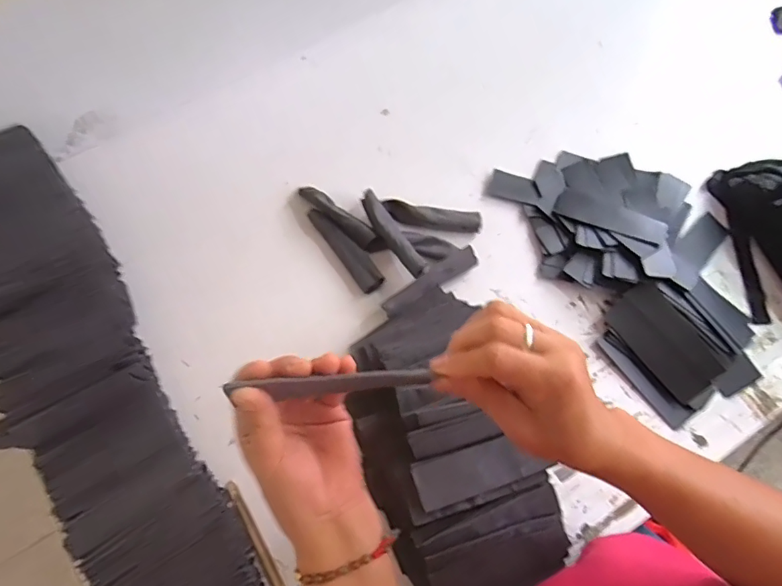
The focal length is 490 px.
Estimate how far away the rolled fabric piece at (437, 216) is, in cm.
71.7
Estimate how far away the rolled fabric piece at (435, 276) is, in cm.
68.0
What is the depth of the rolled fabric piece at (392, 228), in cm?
69.7
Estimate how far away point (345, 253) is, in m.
0.694
